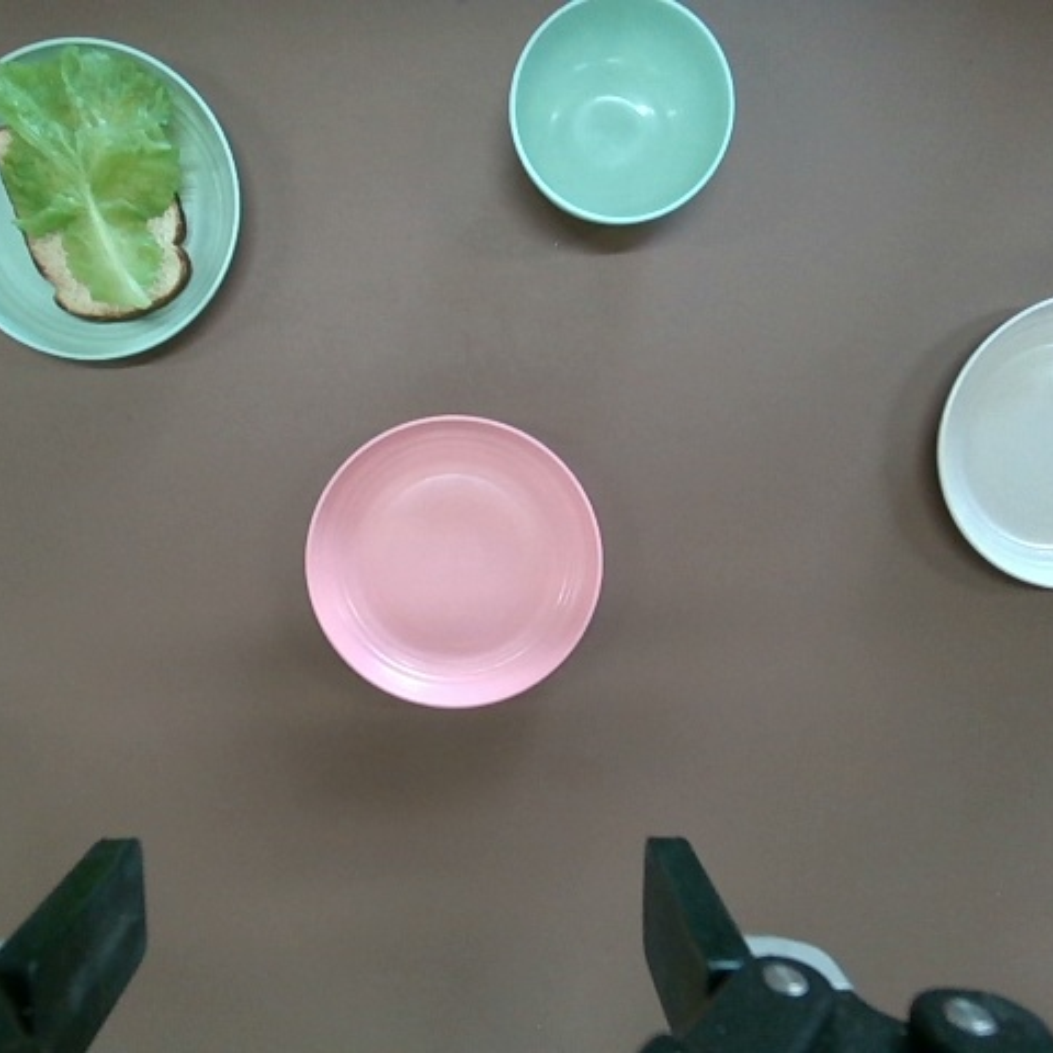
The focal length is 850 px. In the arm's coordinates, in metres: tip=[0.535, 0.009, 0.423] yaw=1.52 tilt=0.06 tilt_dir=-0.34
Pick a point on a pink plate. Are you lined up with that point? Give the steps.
Pink plate: pixel (453, 560)
Spot straight below the gripper: (447, 533)
Offset right in the image ≈ 0.004 m
Offset up in the image ≈ -0.019 m
Image right, in the arm's axes = (cos(yaw), sin(yaw)) = (cos(1.52), sin(1.52)) = (0.051, 0.999)
Image up, in the arm's axes = (-sin(yaw), cos(yaw)) = (-0.999, 0.051)
Move = offset right × image right + offset up × image up = 0.004 × (0.051, 0.999) + (-0.019) × (-0.999, 0.051) = (0.019, 0.003) m
Target = tip + move = (0.535, 0.009) + (0.019, 0.003) = (0.554, 0.012) m
Length of the move = √(0.019² + 0.003²) = 0.019 m
Lined up (within 0.02 m)? 0.019 < 0.02, so yes
